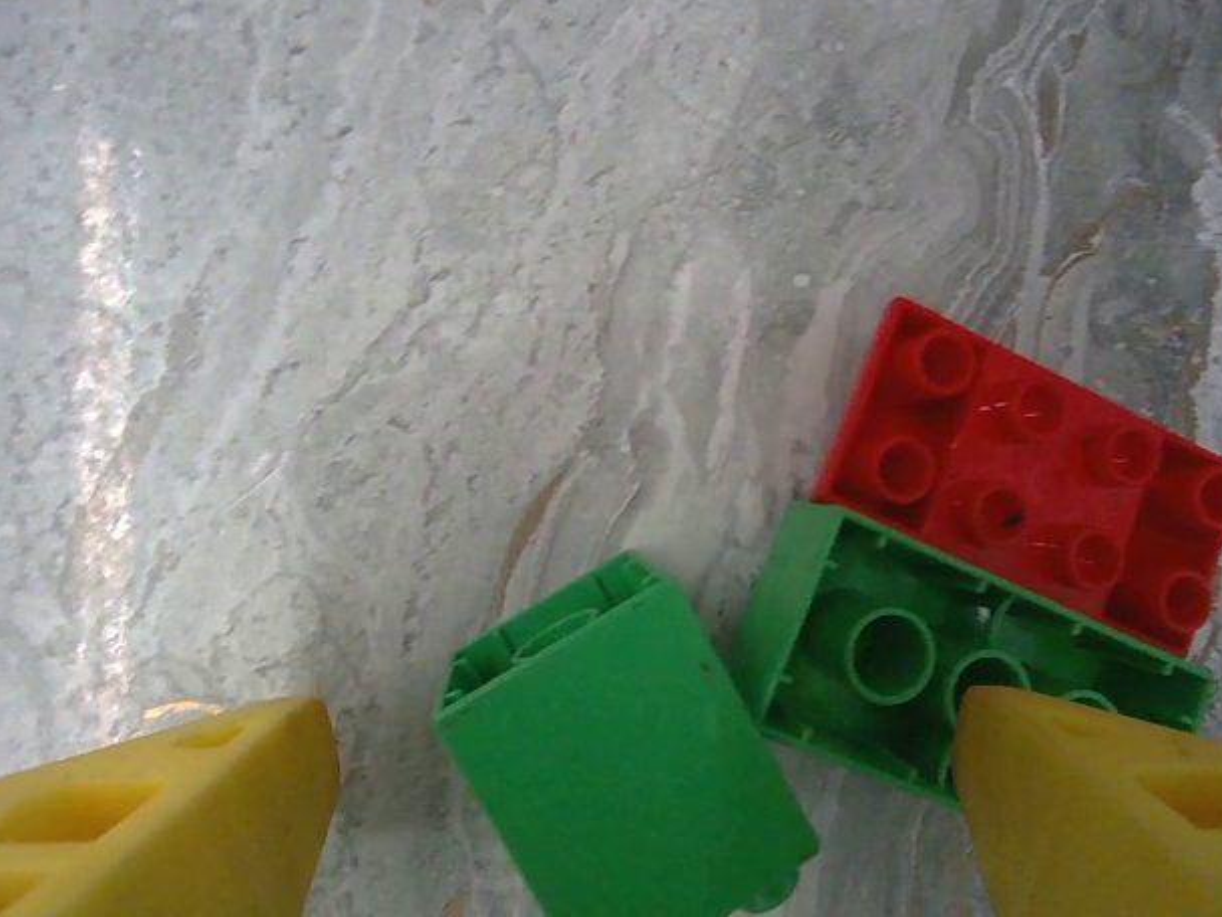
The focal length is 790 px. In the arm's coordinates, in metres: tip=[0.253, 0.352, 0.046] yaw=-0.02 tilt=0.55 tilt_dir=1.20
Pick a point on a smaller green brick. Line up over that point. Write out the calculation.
Smaller green brick: at (616, 755)
Spot straight below the gripper: (646, 732)
Gap right in the image ≈ -0.004 m
Gap up in the image ≈ -0.002 m
Image right, in the arm's axes = (cos(yaw), sin(yaw)) = (cos(-0.02), sin(-0.02)) = (1.000, -0.020)
Image up, in the arm's axes = (-sin(yaw), cos(yaw)) = (0.020, 1.000)
Move = gap right · image right + gap up · image up = -0.004 · (1.000, -0.020) + (-0.002) · (0.020, 1.000) = (-0.004, -0.002) m
Target = tip + move = (0.253, 0.352) + (-0.004, -0.002) = (0.249, 0.350) m
Distance to move = √((-0.004)² + (-0.002)²) = 0.004 m
Lined up before the move (within 0.02 m)? 0.004 < 0.02, so yes
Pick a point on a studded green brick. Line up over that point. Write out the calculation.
Studded green brick: at (897, 656)
Spot straight below the gripper: (646, 732)
Gap right in the image ≈ 0.038 m
Gap up in the image ≈ 0.005 m
Image right, in the arm's axes = (cos(yaw), sin(yaw)) = (cos(-0.02), sin(-0.02)) = (1.000, -0.020)
Image up, in the arm's axes = (-sin(yaw), cos(yaw)) = (0.020, 1.000)
Move = gap right · image right + gap up · image up = 0.038 · (1.000, -0.020) + 0.005 · (0.020, 1.000) = (0.038, 0.004) m
Target = tip + move = (0.253, 0.352) + (0.038, 0.004) = (0.291, 0.356) m
Distance to move = √(0.038² + 0.004²) = 0.038 m
Lined up before the move (within 0.02 m)? 0.038 ≥ 0.02, so no
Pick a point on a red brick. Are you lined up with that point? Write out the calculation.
Red brick: at (1038, 475)
Spot straight below the gripper: (646, 732)
Gap right in the image ≈ 0.060 m
Gap up in the image ≈ 0.030 m
Image right, in the arm's axes = (cos(yaw), sin(yaw)) = (cos(-0.02), sin(-0.02)) = (1.000, -0.020)
Image up, in the arm's axes = (-sin(yaw), cos(yaw)) = (0.020, 1.000)
Move = gap right · image right + gap up · image up = 0.060 · (1.000, -0.020) + 0.030 · (0.020, 1.000) = (0.061, 0.029) m
Target = tip + move = (0.253, 0.352) + (0.061, 0.029) = (0.314, 0.381) m
Distance to move = √(0.061² + 0.029²) = 0.068 m
Lined up (within 0.02 m)? 0.068 ≥ 0.02, so no
